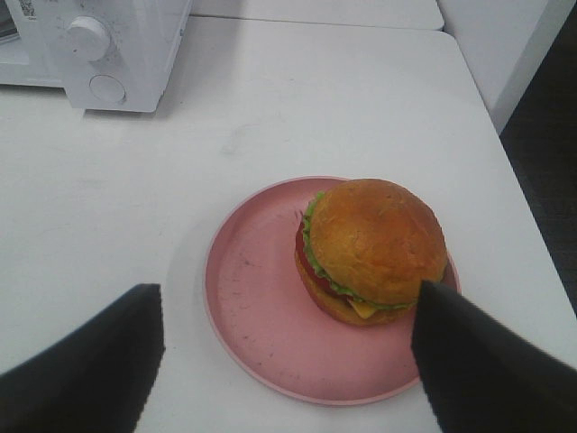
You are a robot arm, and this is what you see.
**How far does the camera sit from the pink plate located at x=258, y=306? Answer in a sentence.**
The pink plate located at x=258, y=306 is at a depth of 14.9 inches.

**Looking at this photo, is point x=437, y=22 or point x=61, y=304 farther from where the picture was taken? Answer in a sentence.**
Of point x=437, y=22 and point x=61, y=304, the more remote from the camera is point x=437, y=22.

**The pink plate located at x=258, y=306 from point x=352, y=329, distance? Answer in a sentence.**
The straight-line distance between the pink plate located at x=258, y=306 and point x=352, y=329 is 3.2 inches.

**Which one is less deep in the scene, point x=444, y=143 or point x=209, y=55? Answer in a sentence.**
Depth-wise, of point x=444, y=143 and point x=209, y=55, the nearer is point x=444, y=143.

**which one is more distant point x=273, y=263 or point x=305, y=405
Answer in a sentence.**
Of the pair point x=273, y=263 and point x=305, y=405, the one farther out is point x=273, y=263.

